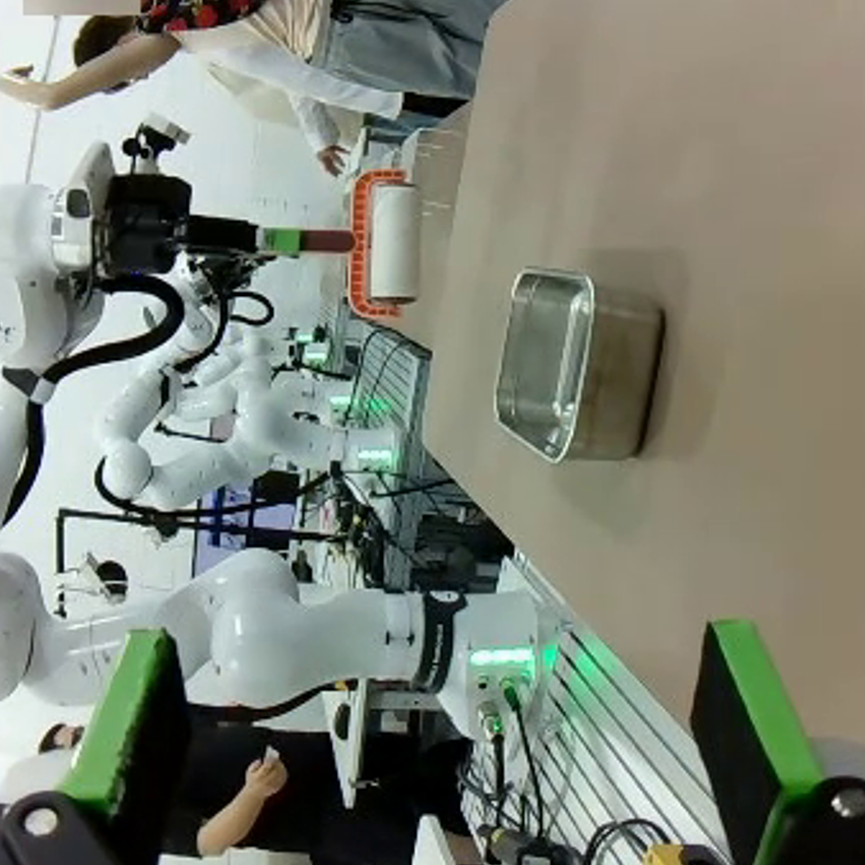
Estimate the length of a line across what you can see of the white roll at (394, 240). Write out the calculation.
Real span ≈ 10.5 cm
Opposite edges: (394, 185), (394, 300)
Apparent span = 300 - 185 = 115 px
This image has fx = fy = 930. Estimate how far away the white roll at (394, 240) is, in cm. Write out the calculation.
Distance from the camera = focal length · real span / apparent span = 930 · 10.5 / 115 = 84.9 cm
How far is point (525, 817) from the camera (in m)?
1.06
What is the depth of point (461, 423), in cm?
106.6
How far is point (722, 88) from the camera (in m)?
0.55
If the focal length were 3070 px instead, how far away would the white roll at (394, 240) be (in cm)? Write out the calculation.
Distance from the camera = focal length · real span / apparent span = 3070 · 10.5 / 115 = 280.3 cm
